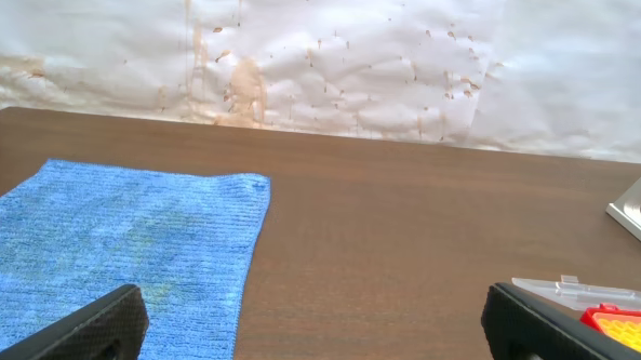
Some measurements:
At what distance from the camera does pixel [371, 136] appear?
62.8 centimeters.

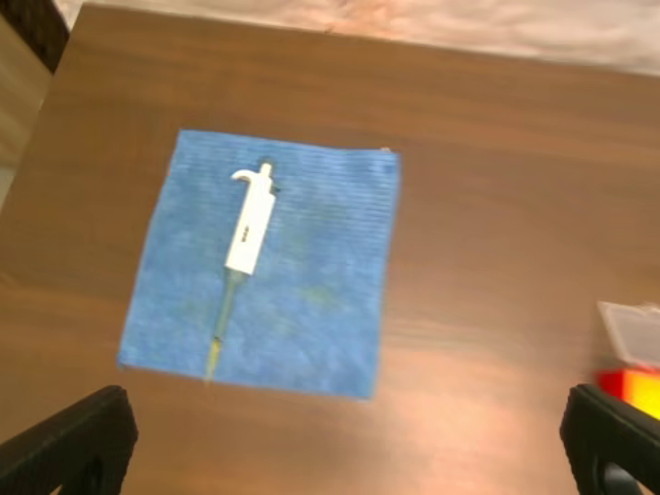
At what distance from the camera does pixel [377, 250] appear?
53.9 centimeters.

